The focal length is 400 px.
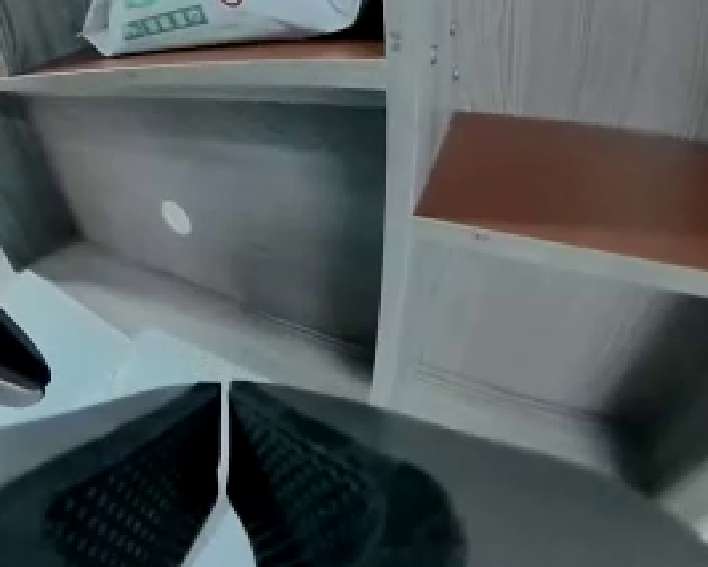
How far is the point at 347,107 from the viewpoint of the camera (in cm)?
28.4

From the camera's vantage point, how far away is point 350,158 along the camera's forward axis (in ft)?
1.040

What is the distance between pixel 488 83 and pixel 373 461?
0.243 metres

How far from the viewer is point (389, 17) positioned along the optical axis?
12.0 cm

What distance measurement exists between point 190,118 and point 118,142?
0.141m

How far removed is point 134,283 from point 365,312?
34.0 cm

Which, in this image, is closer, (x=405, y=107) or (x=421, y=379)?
(x=405, y=107)

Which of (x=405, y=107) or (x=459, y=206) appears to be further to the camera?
(x=459, y=206)

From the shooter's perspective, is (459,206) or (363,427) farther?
(459,206)

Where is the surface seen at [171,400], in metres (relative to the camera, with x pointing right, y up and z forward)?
(-0.044, -0.032, 0.096)

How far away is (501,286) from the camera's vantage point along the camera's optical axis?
348mm

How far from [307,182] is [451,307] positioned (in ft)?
0.558

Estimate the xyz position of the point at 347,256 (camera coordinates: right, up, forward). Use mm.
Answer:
(-6, 25, 391)

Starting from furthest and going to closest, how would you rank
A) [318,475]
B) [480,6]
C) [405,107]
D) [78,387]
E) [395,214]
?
[78,387] > [480,6] > [395,214] > [405,107] > [318,475]

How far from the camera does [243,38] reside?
167 millimetres

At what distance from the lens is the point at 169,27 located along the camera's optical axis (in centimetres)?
16.6

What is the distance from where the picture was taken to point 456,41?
0.227m

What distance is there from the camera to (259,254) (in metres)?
0.440

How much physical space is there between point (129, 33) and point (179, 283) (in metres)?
0.410

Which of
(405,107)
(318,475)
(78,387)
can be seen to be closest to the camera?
(318,475)

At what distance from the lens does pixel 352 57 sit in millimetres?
137

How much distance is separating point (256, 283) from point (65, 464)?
1.388 feet

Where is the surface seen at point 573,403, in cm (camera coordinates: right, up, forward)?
(22.2, -12.4, 41.6)
